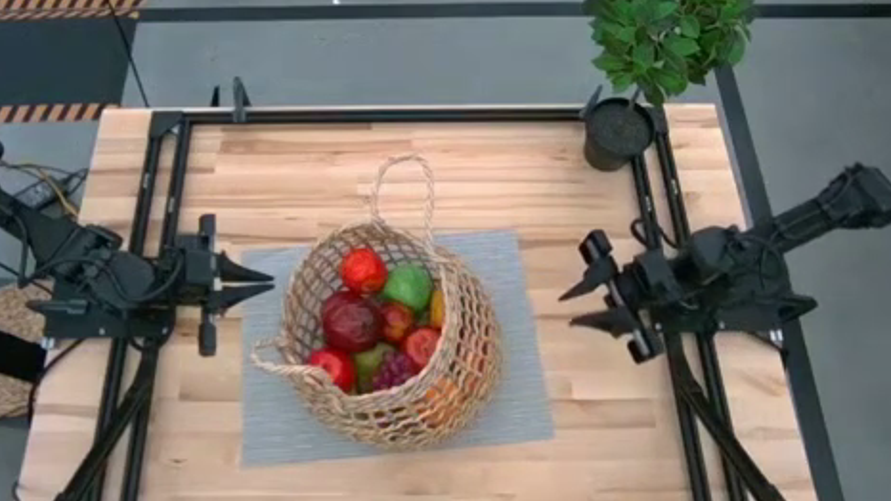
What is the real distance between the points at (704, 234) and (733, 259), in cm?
4.4
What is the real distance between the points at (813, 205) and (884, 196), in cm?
11.2
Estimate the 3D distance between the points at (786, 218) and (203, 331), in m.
0.79
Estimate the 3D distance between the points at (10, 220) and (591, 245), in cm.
75.9
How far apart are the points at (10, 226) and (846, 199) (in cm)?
108.6
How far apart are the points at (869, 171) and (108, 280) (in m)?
1.02
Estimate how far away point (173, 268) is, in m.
0.76
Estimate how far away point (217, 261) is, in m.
0.80
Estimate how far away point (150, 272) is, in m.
0.76
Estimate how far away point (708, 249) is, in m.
0.76
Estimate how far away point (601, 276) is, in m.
0.81
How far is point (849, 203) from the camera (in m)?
0.81
